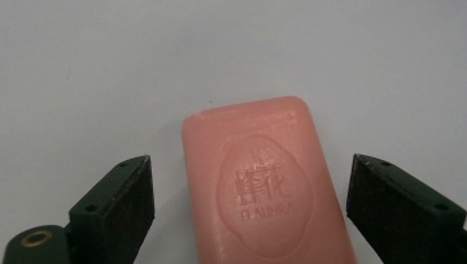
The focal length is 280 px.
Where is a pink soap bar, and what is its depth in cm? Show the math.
Location: (278, 258)
Opposite edges: (194, 219), (335, 196)
Size in pixels = sqrt((335 - 194)^2 + (219 - 196)^2) = 143 px
Actual size: about 5.0 cm
Distance = focal length * actual size / size in pixels = 280 * 5.0 / 143 = 9.8 cm
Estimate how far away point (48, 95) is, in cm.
14.9
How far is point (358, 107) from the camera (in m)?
0.139
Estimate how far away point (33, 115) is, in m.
0.146
